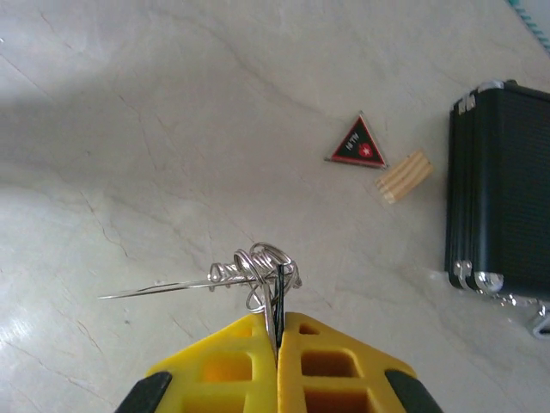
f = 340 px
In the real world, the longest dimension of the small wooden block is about 0.064 m.
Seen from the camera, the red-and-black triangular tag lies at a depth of 0.351 m.
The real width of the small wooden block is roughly 0.029 m.
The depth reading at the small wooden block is 0.348 m.
